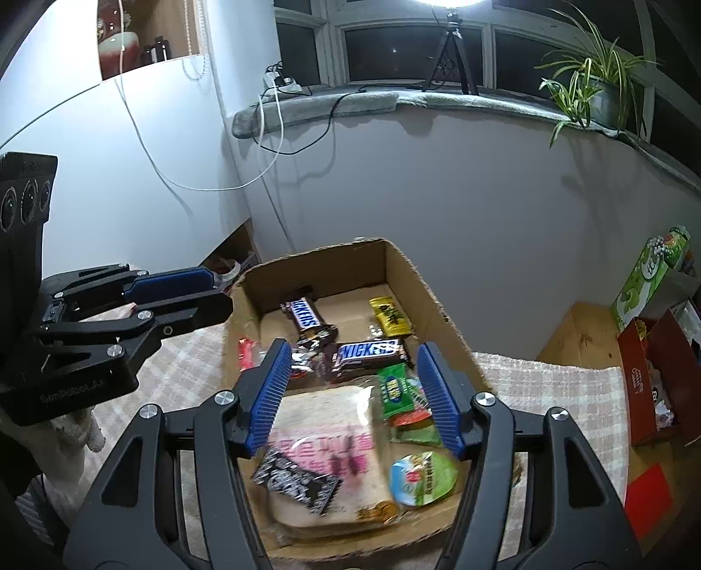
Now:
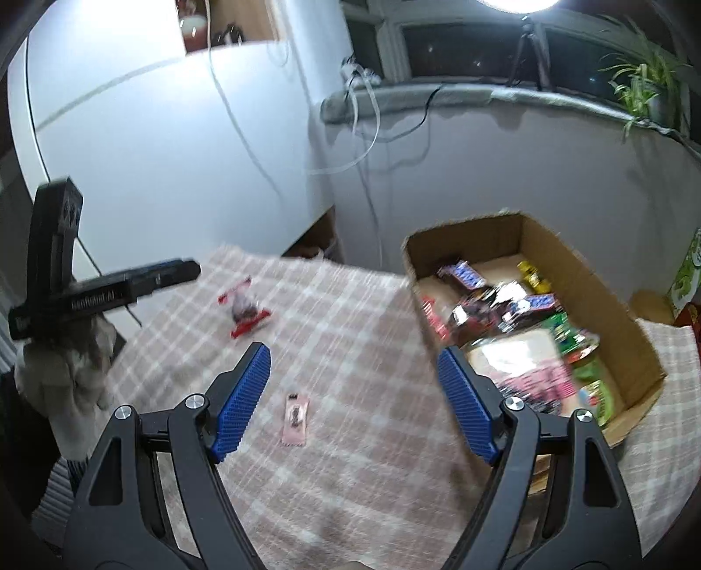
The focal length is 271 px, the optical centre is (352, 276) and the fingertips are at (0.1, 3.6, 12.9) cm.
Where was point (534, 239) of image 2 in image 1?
[396, 269]
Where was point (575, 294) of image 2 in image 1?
[430, 339]
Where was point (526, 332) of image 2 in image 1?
[343, 386]
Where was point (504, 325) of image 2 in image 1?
[327, 374]
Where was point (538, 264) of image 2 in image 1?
[400, 298]
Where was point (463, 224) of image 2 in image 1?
[307, 255]
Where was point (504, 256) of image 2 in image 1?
[366, 287]
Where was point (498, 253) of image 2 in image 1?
[358, 284]
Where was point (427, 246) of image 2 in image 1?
[268, 280]
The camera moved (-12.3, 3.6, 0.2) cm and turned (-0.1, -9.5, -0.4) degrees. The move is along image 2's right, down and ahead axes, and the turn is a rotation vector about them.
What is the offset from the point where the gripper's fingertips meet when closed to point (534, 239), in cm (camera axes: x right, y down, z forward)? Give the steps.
Match in image 1: (396, 269)
Lens distortion: too large to triangulate
Depth ≈ 26.1 cm
Right of the camera ≈ 21.3 cm
Down from the camera ≈ -4.4 cm
From the fingertips = (right, down, depth) - fingertips = (21.3, -4.4, 26.1) - (0.1, 3.6, 12.9) = (21.2, -8.0, 13.2) cm
Would the fingertips close on that exact spot? no
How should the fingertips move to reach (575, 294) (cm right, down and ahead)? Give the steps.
Match in image 1: (430, 339)
Lens distortion: too large to triangulate
Depth ≈ 20.4 cm
Right of the camera ≈ 22.6 cm
Down from the camera ≈ 1.8 cm
From the fingertips = (right, down, depth) - fingertips = (22.6, 1.8, 20.4) - (0.1, 3.6, 12.9) = (22.5, -1.8, 7.5) cm
Would the fingertips close on that exact spot? no
